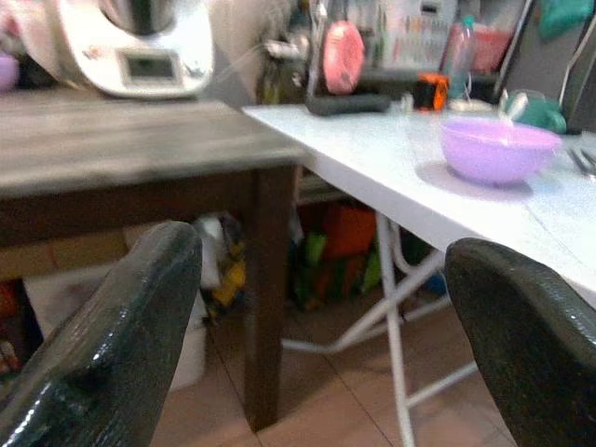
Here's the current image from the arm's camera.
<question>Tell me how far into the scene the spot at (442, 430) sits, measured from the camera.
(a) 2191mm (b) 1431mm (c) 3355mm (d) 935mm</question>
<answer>(d) 935mm</answer>
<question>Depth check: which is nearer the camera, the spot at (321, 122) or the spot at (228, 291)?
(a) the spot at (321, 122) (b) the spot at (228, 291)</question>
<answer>(a) the spot at (321, 122)</answer>
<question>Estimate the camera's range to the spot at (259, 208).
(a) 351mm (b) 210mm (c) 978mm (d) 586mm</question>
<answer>(d) 586mm</answer>
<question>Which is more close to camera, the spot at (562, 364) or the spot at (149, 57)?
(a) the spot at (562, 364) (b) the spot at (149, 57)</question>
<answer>(a) the spot at (562, 364)</answer>
